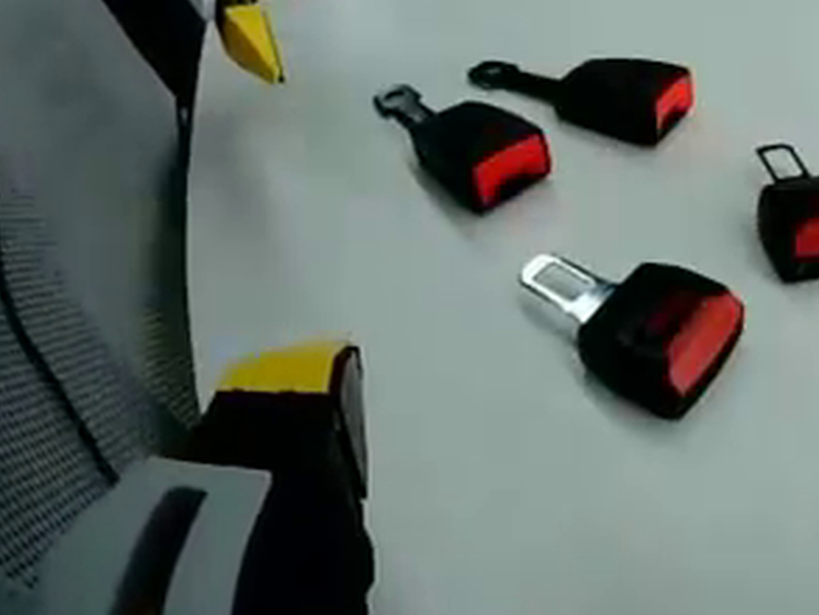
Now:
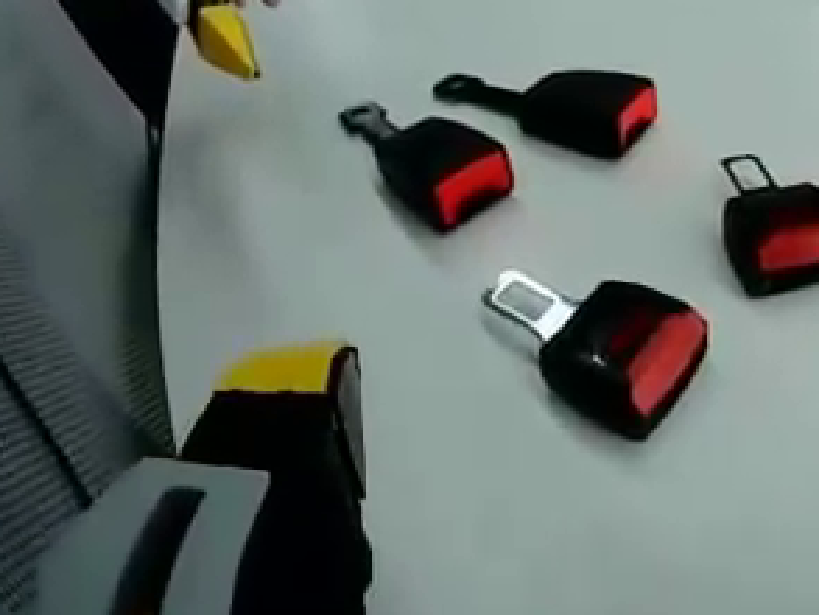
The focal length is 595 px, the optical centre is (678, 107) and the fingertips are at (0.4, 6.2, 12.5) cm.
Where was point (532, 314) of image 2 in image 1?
[568, 296]
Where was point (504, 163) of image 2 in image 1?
[541, 147]
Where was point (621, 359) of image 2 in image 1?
[660, 339]
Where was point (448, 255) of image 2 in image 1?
[484, 236]
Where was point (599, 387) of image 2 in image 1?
[636, 368]
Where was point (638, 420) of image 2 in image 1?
[675, 400]
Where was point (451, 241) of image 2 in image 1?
[487, 223]
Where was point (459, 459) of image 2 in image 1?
[491, 439]
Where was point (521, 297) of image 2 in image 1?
[558, 278]
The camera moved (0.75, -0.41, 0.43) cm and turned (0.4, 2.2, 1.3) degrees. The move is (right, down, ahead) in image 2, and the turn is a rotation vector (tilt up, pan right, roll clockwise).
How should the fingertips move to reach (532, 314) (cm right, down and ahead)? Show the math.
Match in image 1: (568, 296)
Lens distortion: too large to triangulate
Depth ≈ 22.7 cm
Right of the camera ≈ -6.0 cm
Down from the camera ≈ 8.5 cm
From the fingertips = (right, down, depth) - fingertips = (-6.0, 8.5, 22.7) - (0.4, 6.2, 12.5) = (-6.4, 2.3, 10.2) cm
Between the fingers? no
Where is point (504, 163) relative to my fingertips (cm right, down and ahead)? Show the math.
Match in image 1: (541, 147)
Lens distortion: too large to triangulate
Depth ≈ 29.5 cm
Right of the camera ≈ -8.9 cm
Down from the camera ≈ 2.9 cm
From the fingertips = (right, down, depth) - fingertips = (-8.9, 2.9, 29.5) - (0.4, 6.2, 12.5) = (-9.3, -3.3, 17.0) cm
Between the fingers? no
